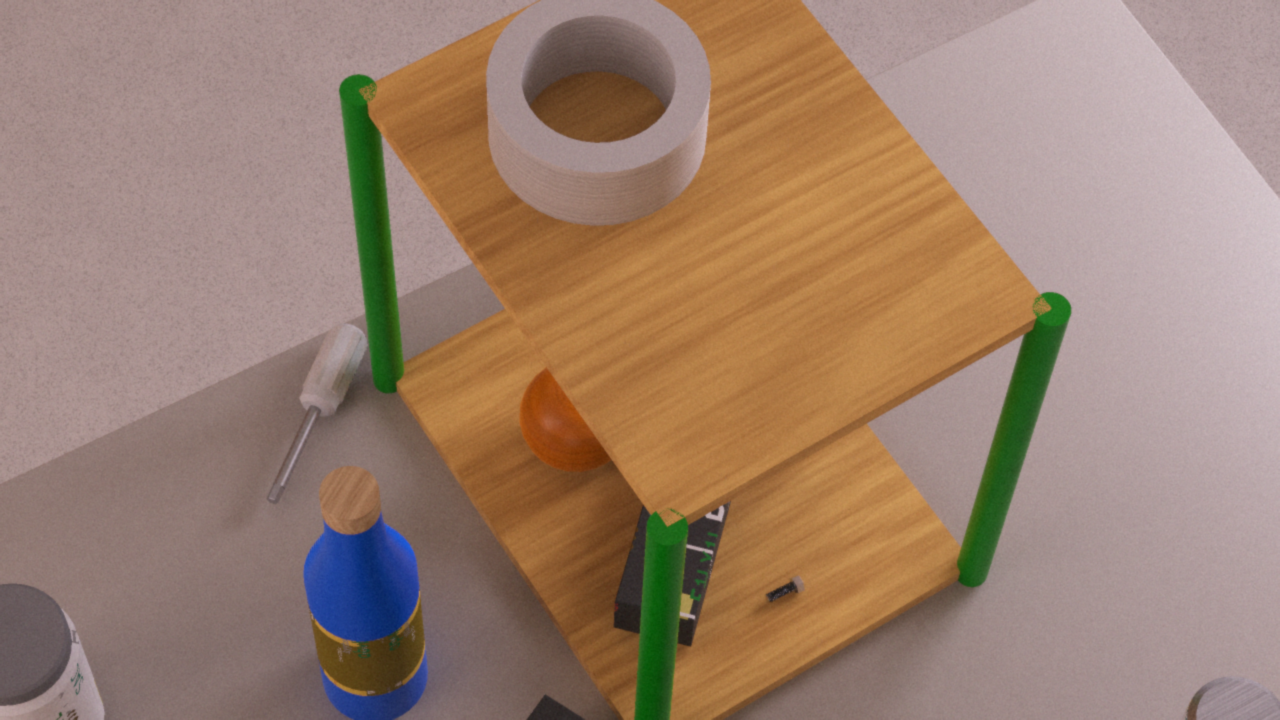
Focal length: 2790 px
- the bolt seen at (x=786, y=589) distance from the bottle seen at (x=364, y=603): 1 ft
- straight-line distance point (x=250, y=349) to point (x=645, y=693): 5 ft
- estimated depth of the bottle seen at (x=364, y=603): 5 ft
- the bolt seen at (x=786, y=589) distance to camera: 5 ft
- the screwdriver seen at (x=323, y=391) depth: 5 ft
- shallower of point (x=645, y=693) and point (x=250, y=349): Point (x=645, y=693)
- point (x=895, y=107) depth: 6 ft
- distance between point (x=1204, y=707) and the screwdriver seen at (x=323, y=391): 2 ft
